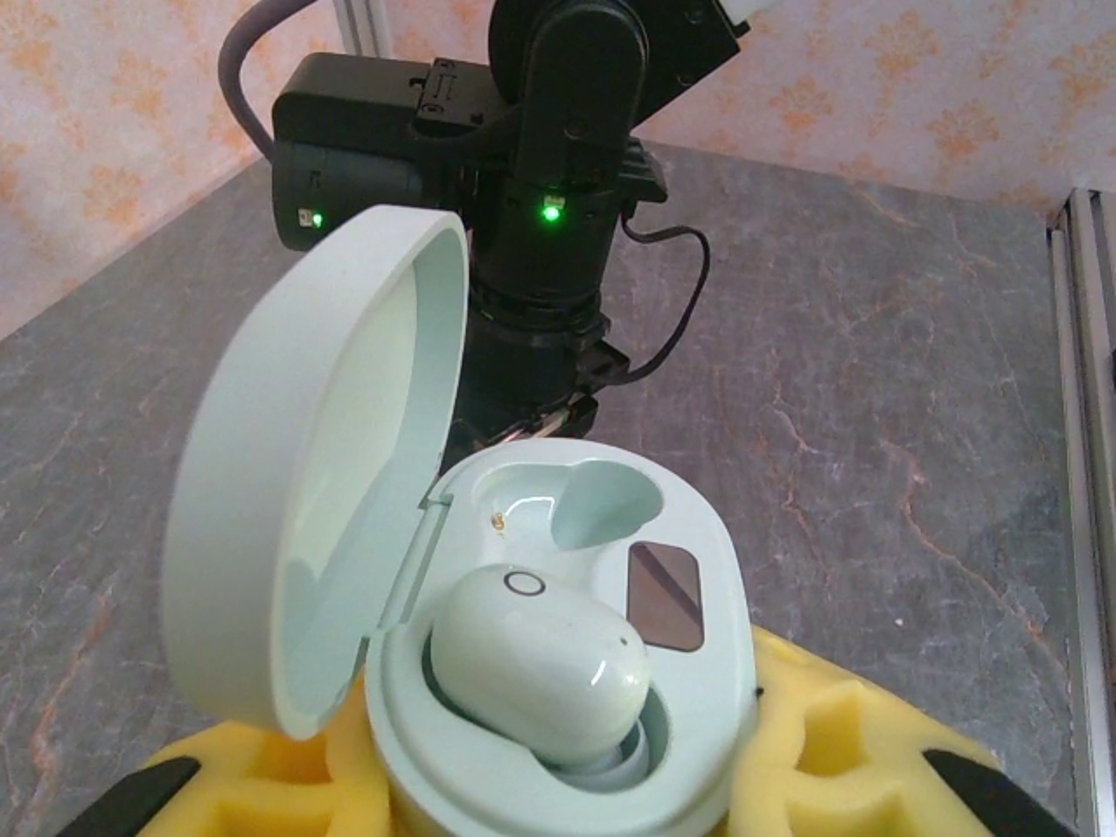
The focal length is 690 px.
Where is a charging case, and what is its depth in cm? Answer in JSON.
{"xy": [319, 539], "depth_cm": 7.5}
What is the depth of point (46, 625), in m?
0.35
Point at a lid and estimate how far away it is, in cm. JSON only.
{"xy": [335, 471], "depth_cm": 8.0}
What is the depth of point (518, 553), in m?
0.08
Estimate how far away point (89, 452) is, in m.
0.43
